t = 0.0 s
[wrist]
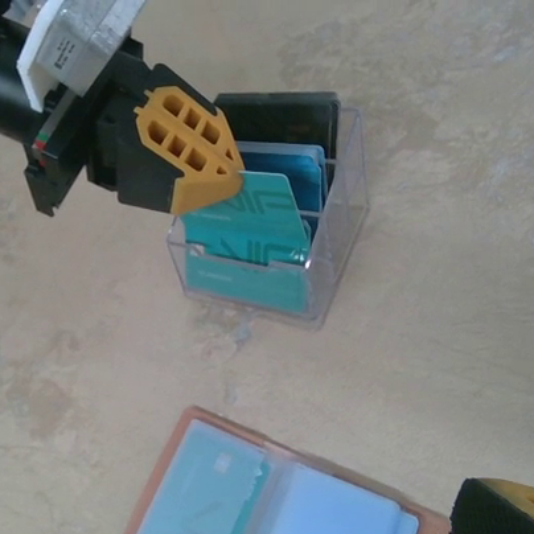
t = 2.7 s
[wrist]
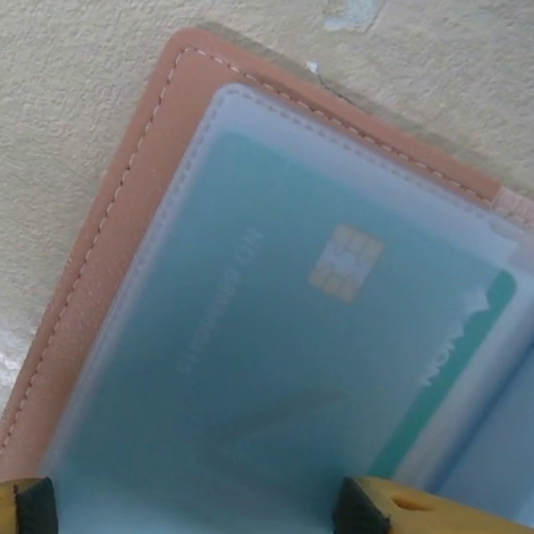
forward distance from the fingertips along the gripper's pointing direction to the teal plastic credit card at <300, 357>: 0.7 centimetres
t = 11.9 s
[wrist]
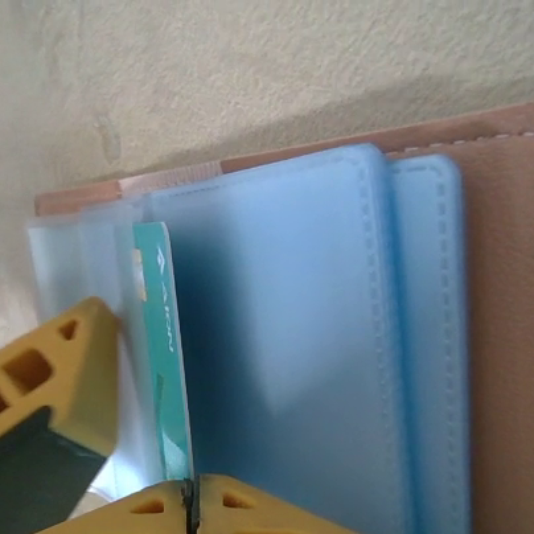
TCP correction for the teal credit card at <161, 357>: Left by 0.6 centimetres / up by 2.4 centimetres
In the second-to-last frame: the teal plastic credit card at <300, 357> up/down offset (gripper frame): Up by 2.6 centimetres
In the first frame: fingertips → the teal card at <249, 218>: 23.9 centimetres
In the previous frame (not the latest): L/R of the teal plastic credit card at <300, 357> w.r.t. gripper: Right
